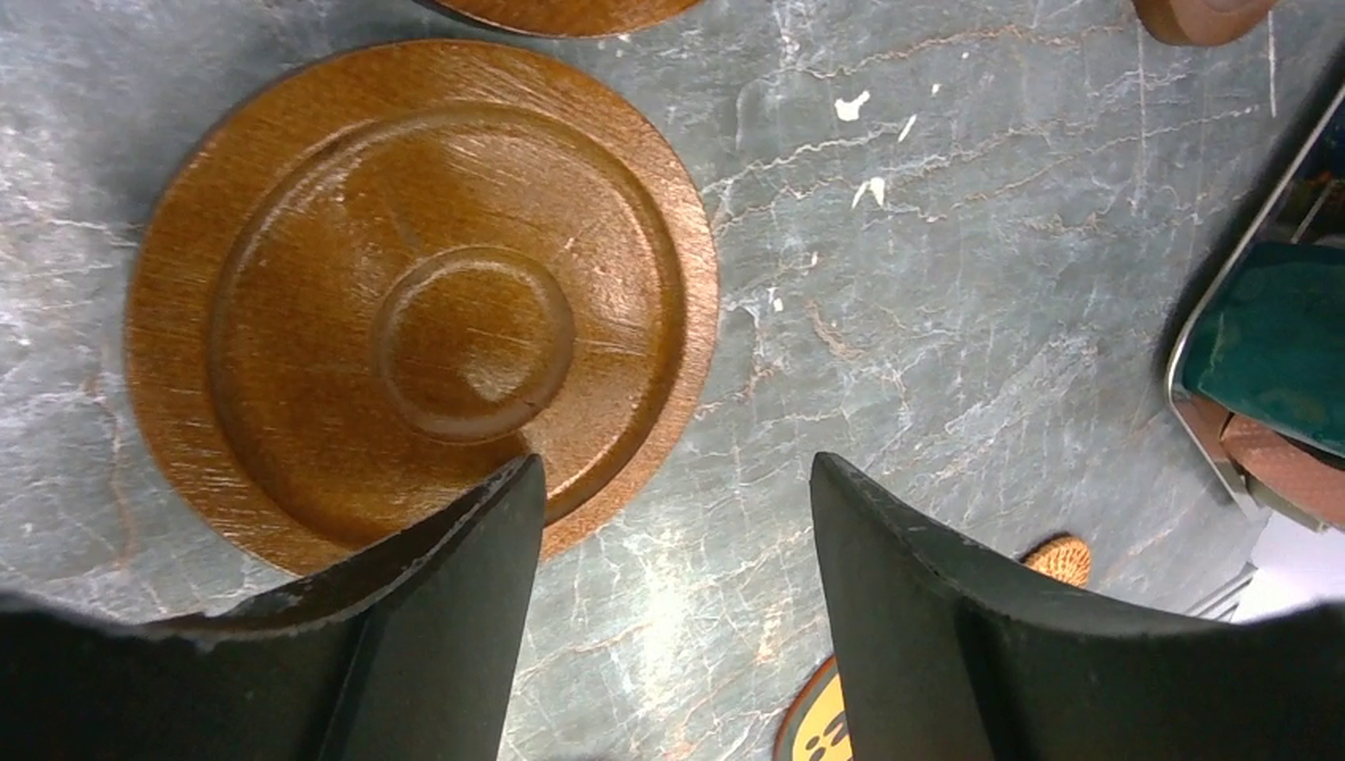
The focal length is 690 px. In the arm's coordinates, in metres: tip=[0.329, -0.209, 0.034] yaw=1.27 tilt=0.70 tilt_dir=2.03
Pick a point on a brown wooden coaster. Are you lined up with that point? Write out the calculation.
Brown wooden coaster: at (422, 309)
Spot straight below the gripper: (637, 436)
Gap right in the image: about -0.043 m
Gap up in the image: about 0.039 m
Image right, in the arm's axes = (cos(yaw), sin(yaw)) = (cos(1.27), sin(1.27)) = (0.296, 0.955)
Image up, in the arm's axes = (-sin(yaw), cos(yaw)) = (-0.955, 0.296)
Move = gap right * image right + gap up * image up = -0.043 * (0.296, 0.955) + 0.039 * (-0.955, 0.296) = (-0.050, -0.030) m
Target = tip + move = (0.329, -0.209) + (-0.050, -0.030) = (0.279, -0.239) m
Length of the move = sqrt((-0.050)^2 + (-0.030)^2) = 0.058 m
Lined up (within 0.02 m)? 0.058 >= 0.02, so no
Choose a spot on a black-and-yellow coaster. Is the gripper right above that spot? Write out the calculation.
Black-and-yellow coaster: at (814, 733)
Spot straight below the gripper: (637, 436)
Gap right in the image: about 0.086 m
Gap up in the image: about -0.172 m
Image right, in the arm's axes = (cos(yaw), sin(yaw)) = (cos(1.27), sin(1.27)) = (0.296, 0.955)
Image up, in the arm's axes = (-sin(yaw), cos(yaw)) = (-0.955, 0.296)
Move = gap right * image right + gap up * image up = 0.086 * (0.296, 0.955) + (-0.172) * (-0.955, 0.296) = (0.190, 0.031) m
Target = tip + move = (0.329, -0.209) + (0.190, 0.031) = (0.519, -0.178) m
Length of the move = sqrt(0.190^2 + 0.031^2) = 0.193 m
Lined up (within 0.02 m)? 0.193 >= 0.02, so no
